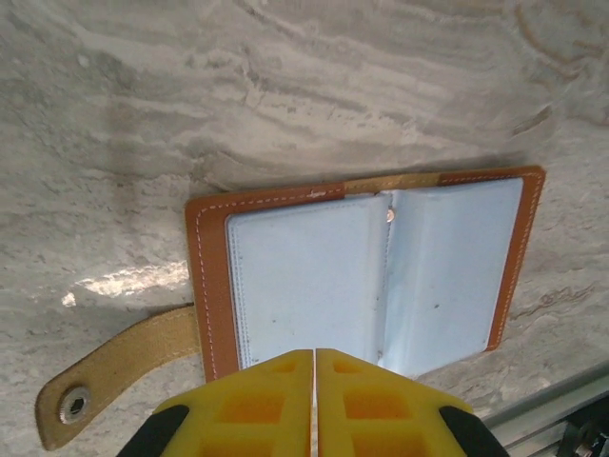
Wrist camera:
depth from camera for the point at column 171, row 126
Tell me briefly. About 11.3 cm from the camera.
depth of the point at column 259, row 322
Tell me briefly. 14.1 cm from the camera.
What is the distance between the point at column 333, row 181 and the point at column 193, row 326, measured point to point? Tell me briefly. Looks like 7.5 cm.
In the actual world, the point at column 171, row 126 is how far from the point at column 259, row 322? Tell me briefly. Estimated: 7.6 cm.
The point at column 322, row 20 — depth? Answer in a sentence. It's roughly 11.8 cm from the lens.
